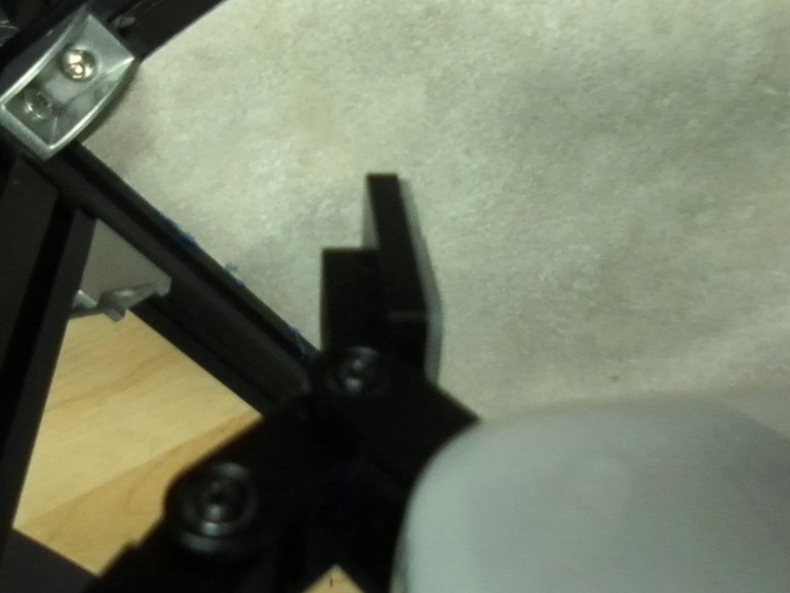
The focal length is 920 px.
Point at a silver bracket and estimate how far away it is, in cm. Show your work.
Position in the image: (63, 78)
Opposite edges: (11, 133), (111, 32)
Size in the image = sqrt((111 - 11)**2 + (133 - 32)**2) = 142 px
Actual size ~ 3.5 cm
Depth = focal length * actual size / size in the image = 920 * 3.5 / 142 = 22.7 cm
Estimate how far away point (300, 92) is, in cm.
23.8
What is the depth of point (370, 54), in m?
0.231
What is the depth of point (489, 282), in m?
0.280
